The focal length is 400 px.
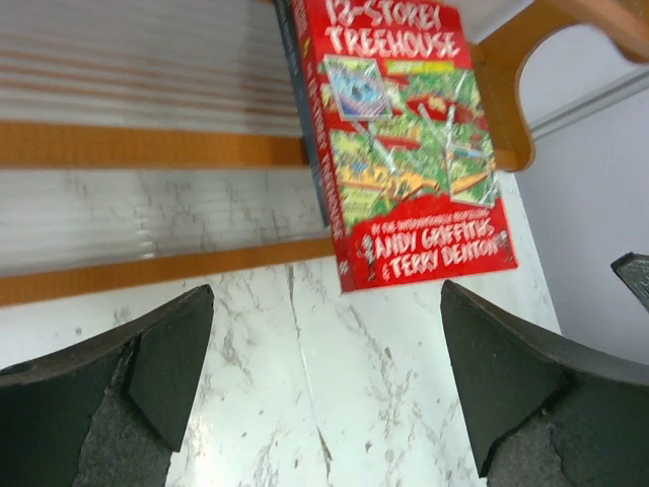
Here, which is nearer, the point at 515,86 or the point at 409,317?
the point at 515,86

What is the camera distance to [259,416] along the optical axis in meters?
0.353

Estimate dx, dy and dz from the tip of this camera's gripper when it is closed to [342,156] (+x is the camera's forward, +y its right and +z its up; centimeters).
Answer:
(6.2, 0.8, 6.5)

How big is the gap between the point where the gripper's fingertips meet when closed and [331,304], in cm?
28.1

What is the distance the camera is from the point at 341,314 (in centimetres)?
43.1

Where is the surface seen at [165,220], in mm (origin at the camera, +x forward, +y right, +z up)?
(349, -145, 21)

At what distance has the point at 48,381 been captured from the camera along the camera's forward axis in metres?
0.065

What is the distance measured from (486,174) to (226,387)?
27.1 cm

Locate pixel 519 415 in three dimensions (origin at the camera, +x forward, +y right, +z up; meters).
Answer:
(0.087, 0.042, -0.038)

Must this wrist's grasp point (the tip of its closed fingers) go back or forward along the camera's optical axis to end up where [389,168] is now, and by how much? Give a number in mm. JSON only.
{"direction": "forward", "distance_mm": 77}

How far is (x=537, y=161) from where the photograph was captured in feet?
2.487

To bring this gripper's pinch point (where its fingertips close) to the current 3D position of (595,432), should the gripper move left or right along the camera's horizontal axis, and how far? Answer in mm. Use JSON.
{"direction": "right", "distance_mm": 43}

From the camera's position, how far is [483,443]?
0.108 metres

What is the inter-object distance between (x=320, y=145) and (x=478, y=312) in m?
0.142

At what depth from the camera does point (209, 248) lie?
0.365m

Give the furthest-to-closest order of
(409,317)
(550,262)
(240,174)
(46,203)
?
(550,262)
(409,317)
(240,174)
(46,203)

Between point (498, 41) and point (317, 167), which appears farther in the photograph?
point (498, 41)

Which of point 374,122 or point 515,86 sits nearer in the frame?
point 374,122

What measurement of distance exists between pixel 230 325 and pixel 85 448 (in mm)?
292

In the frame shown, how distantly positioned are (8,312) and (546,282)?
0.786 meters

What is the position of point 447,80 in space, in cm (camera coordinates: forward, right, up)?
(26.8, 8.0, 11.2)

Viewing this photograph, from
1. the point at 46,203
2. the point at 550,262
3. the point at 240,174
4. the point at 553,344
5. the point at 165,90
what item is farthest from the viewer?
the point at 550,262

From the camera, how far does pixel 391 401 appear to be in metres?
0.441

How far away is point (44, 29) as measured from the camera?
0.286 meters

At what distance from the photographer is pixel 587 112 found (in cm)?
67.7

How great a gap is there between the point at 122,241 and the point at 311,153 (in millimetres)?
184

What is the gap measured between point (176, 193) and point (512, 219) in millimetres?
562
